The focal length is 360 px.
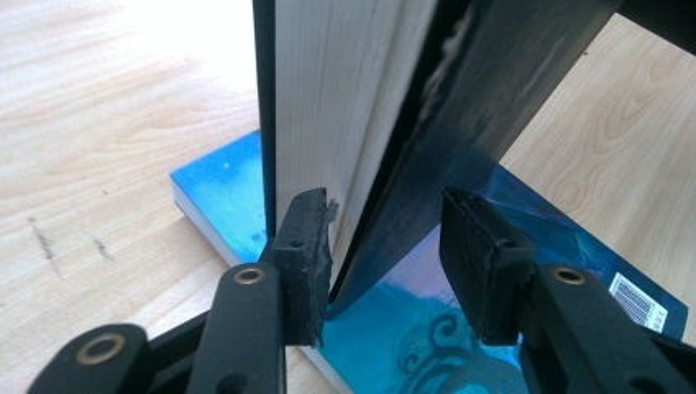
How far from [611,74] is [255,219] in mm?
429

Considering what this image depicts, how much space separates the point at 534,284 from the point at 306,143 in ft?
0.24

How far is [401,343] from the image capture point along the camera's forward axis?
0.16 m

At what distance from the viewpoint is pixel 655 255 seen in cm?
26.5

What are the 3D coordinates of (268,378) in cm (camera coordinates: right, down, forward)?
(-1.1, 2.5, 4.9)

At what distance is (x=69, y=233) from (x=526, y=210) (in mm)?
262

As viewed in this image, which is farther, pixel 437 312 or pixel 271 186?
pixel 437 312

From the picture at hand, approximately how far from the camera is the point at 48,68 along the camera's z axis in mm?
251

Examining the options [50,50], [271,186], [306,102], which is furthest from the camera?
[50,50]

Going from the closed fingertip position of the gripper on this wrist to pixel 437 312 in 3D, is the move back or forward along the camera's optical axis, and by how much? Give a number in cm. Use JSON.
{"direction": "forward", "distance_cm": 5.7}

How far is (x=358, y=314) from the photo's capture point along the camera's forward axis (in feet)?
0.53

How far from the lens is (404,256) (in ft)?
0.60

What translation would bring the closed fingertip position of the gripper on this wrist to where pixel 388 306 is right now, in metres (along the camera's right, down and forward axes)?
(0.009, 0.044, 0.054)

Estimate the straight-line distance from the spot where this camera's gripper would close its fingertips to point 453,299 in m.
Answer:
0.09

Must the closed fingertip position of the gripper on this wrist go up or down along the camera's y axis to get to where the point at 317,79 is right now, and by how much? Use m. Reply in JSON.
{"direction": "up", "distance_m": 0.038}

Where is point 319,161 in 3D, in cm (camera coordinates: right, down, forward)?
(-0.9, -1.1, 10.8)

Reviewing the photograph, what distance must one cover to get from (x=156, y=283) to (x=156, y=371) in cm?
14.2

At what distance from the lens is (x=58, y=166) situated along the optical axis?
212 millimetres

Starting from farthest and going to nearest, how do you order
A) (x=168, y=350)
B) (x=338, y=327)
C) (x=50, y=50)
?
1. (x=50, y=50)
2. (x=338, y=327)
3. (x=168, y=350)

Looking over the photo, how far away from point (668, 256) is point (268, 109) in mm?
316

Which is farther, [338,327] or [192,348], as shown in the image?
[338,327]

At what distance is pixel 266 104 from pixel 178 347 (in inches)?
2.80

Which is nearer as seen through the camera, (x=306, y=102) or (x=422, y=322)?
(x=306, y=102)

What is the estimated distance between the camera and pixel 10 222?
0.623 ft

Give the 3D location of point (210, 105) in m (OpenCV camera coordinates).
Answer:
(-0.101, -0.067, 0.260)

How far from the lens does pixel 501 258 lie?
6.8 cm

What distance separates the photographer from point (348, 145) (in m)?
0.10
